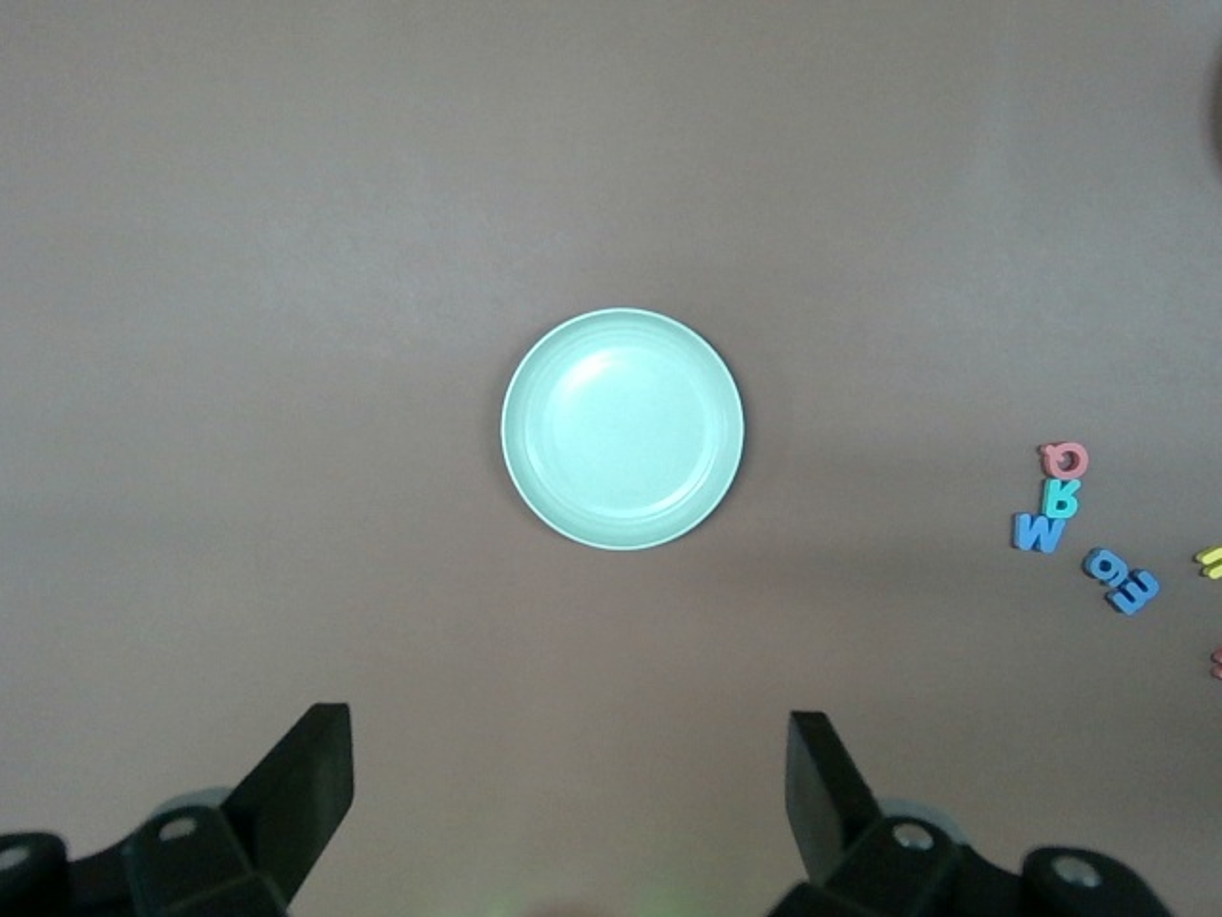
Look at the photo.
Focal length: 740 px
Tell me how wide the mint plate is. Reply in plain English. Answer: About 20.0cm, judging by the image.
